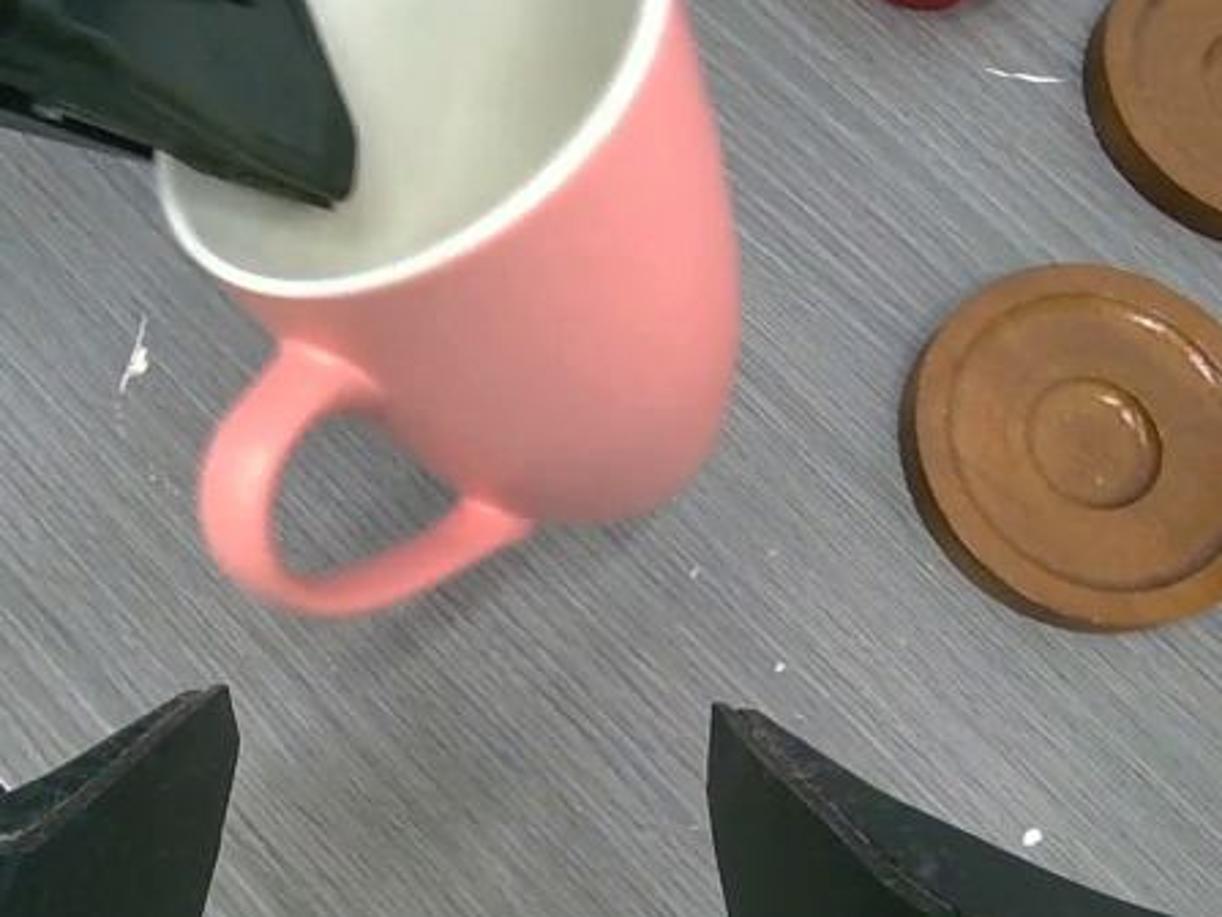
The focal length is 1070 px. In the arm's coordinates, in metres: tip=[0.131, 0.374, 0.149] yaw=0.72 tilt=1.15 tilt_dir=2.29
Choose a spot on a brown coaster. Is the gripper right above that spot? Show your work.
Brown coaster: pixel (1095, 435)
Going straight down, the gripper lands at: (466, 813)
Error right in the picture ≈ 0.179 m
Error up in the picture ≈ 0.109 m
Picture right, in the arm's axes = (cos(yaw), sin(yaw)) = (cos(0.72), sin(0.72)) = (0.752, 0.659)
Picture up, in the arm's axes = (-sin(yaw), cos(yaw)) = (-0.659, 0.752)
Move = error right × picture right + error up × picture up = 0.179 × (0.752, 0.659) + 0.109 × (-0.659, 0.752) = (0.063, 0.200) m
New position = tip + move = (0.131, 0.374) + (0.063, 0.200) = (0.194, 0.574) m
Length of the move = √(0.063² + 0.200²) = 0.210 m
Lined up (within 0.02 m)? 0.210 ≥ 0.02, so no
